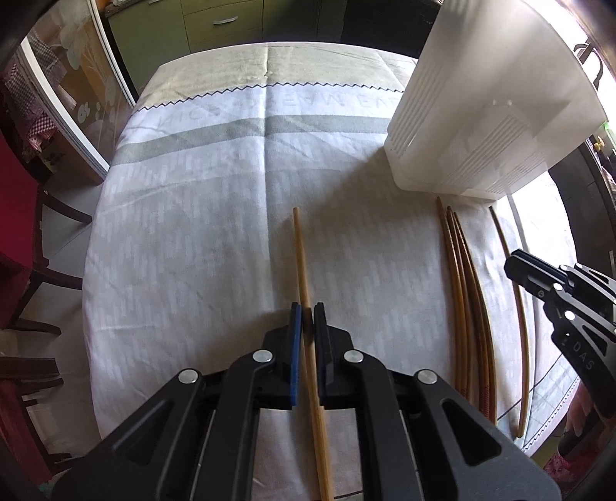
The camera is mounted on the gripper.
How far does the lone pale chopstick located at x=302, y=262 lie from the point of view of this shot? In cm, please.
14.0

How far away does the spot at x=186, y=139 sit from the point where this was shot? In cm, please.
16.1

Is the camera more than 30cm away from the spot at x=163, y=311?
no

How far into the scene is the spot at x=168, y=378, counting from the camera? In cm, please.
11.2

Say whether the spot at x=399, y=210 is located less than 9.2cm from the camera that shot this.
no

